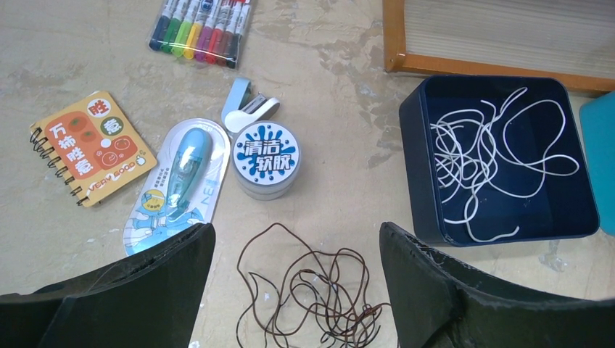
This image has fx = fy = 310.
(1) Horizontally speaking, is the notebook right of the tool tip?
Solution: No.
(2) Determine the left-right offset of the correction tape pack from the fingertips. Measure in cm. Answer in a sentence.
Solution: I need to move sideways to line up with the correction tape pack, and the move is 13 cm to the left.
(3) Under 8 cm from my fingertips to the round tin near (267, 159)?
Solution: No.
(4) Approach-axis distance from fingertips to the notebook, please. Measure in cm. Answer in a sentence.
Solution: The gripper's remaining advance to be level with the notebook is 15 cm.
